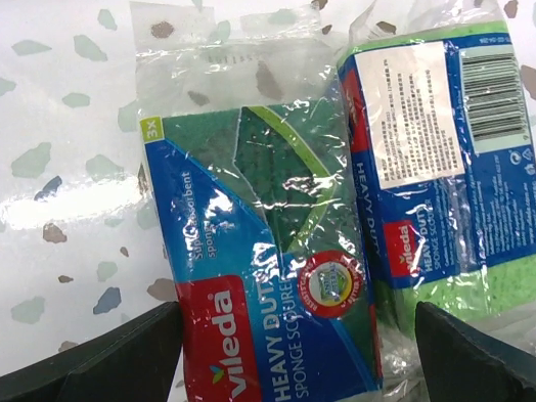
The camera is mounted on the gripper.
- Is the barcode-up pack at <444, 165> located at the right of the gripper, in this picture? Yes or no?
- Yes.
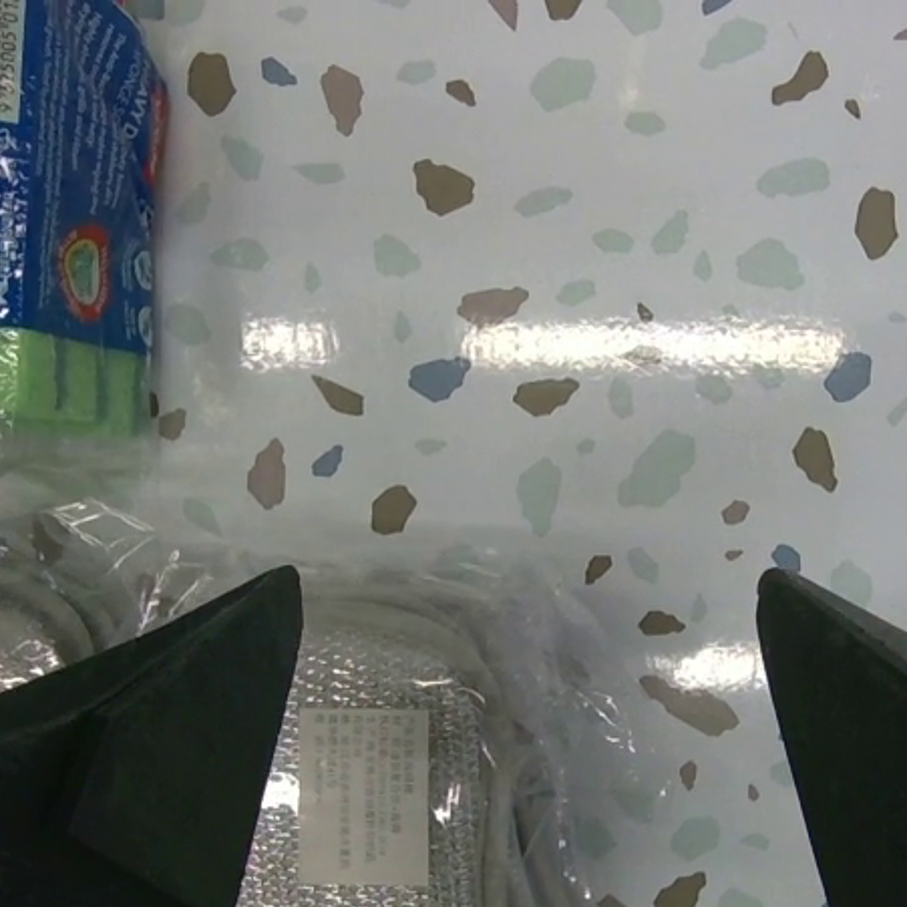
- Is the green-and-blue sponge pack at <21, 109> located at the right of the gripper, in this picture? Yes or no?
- No.
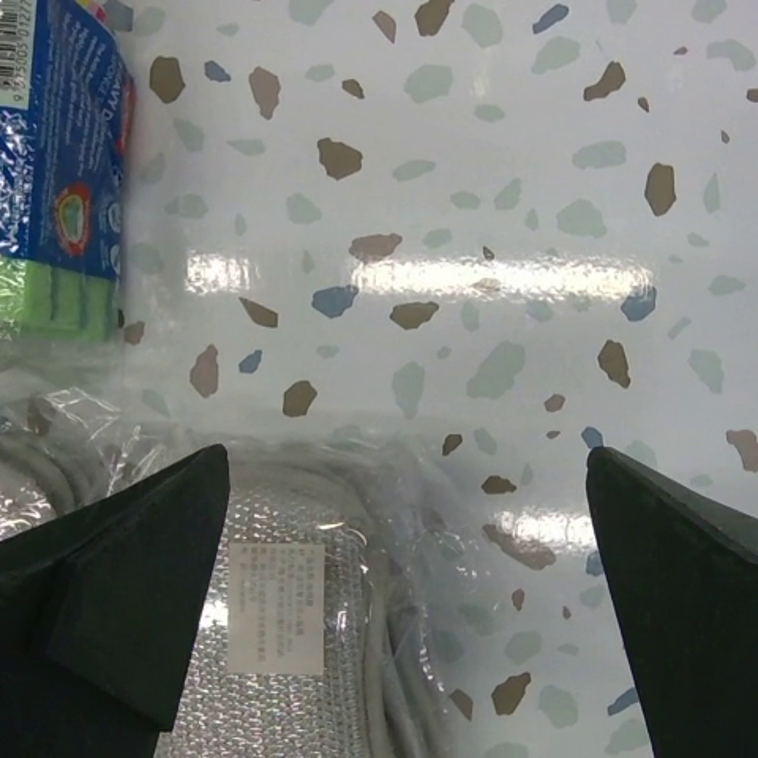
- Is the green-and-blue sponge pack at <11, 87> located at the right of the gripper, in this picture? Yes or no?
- No.
